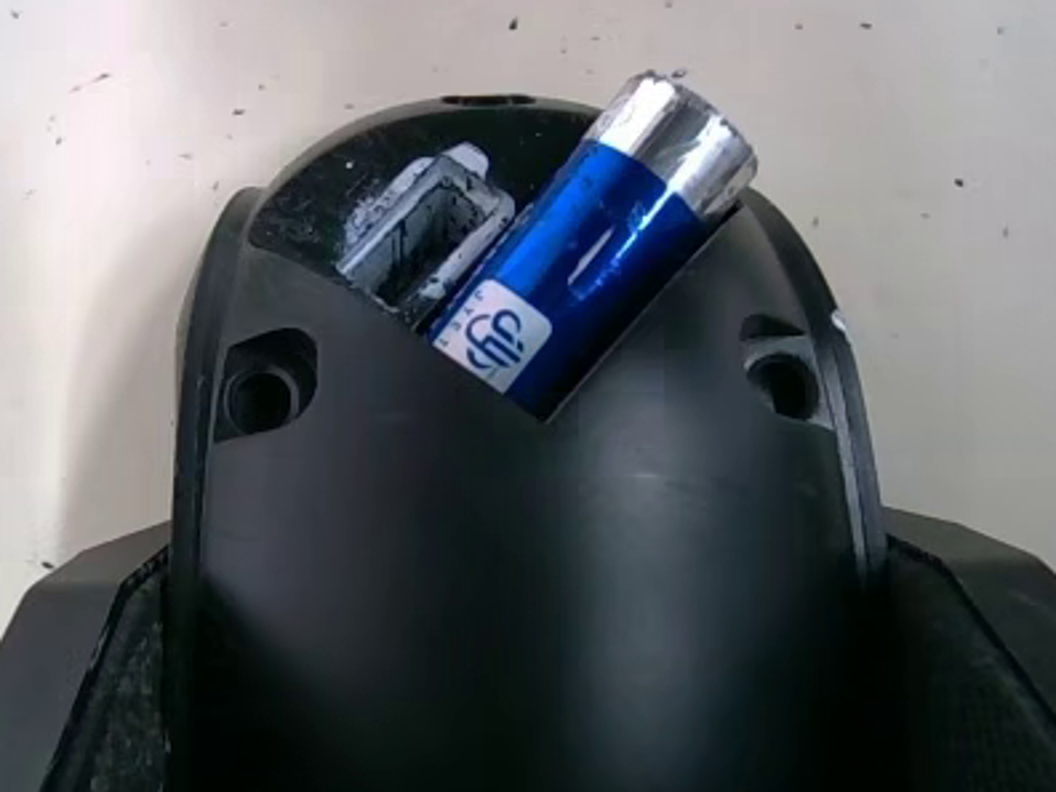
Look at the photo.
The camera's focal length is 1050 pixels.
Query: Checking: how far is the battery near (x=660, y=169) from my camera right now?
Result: approximately 8.5 centimetres
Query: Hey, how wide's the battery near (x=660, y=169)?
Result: approximately 1.3 centimetres
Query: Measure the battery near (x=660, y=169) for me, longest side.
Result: approximately 3.0 centimetres
